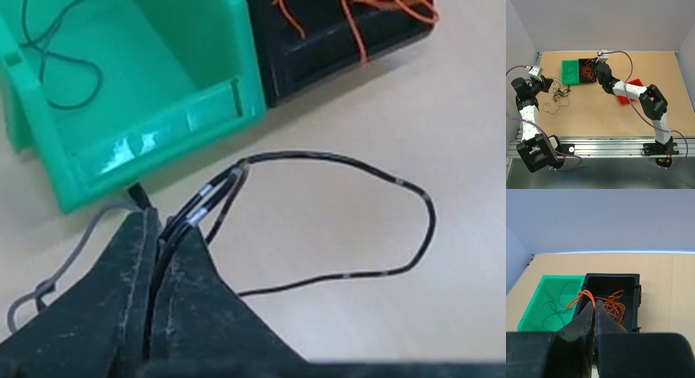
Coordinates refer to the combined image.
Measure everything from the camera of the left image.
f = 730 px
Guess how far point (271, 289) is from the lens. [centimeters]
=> Depth: 37.1 centimeters.
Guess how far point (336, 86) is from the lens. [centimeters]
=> Depth: 43.3 centimeters.
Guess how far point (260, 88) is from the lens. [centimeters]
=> Depth: 37.5 centimeters.
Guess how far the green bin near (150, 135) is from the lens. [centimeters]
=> Depth: 34.7 centimeters.
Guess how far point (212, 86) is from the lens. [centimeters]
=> Depth: 36.5 centimeters.
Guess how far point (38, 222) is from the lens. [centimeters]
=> Depth: 36.3 centimeters.
